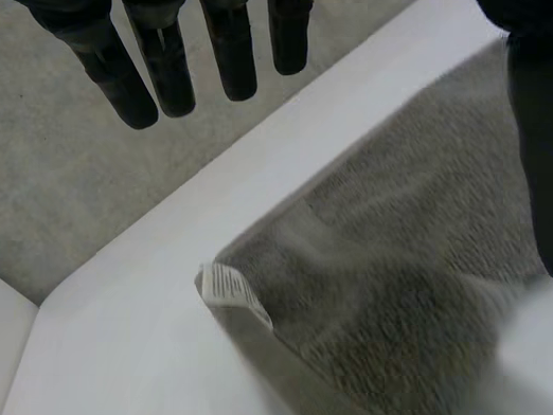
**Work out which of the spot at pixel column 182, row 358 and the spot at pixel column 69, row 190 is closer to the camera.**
spot at pixel column 182, row 358

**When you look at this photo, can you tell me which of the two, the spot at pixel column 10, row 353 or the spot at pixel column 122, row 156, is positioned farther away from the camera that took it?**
spot at pixel column 122, row 156

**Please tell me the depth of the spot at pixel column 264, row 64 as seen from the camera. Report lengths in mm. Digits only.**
646

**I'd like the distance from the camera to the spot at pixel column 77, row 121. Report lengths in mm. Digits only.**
586

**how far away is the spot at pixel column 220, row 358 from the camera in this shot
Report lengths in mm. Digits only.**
284

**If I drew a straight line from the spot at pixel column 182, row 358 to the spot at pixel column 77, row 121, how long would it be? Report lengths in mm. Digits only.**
412

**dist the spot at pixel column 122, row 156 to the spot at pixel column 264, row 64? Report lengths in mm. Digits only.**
252

